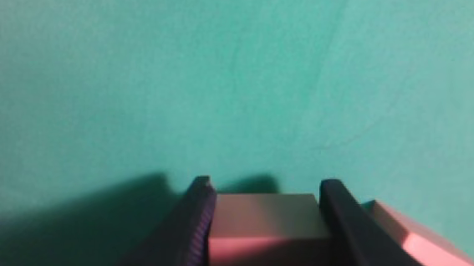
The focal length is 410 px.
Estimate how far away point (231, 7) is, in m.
0.139
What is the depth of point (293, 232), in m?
0.100
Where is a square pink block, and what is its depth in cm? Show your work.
Location: (268, 239)
Endpoints: (209, 248), (328, 248)
Size in pixels = 328 - 209 = 119 px
Real size ~ 2.8 cm
Distance from the camera = focal length * real size / size in pixels = 410 * 2.8 / 119 = 9.6 cm
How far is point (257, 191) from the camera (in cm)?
14.3
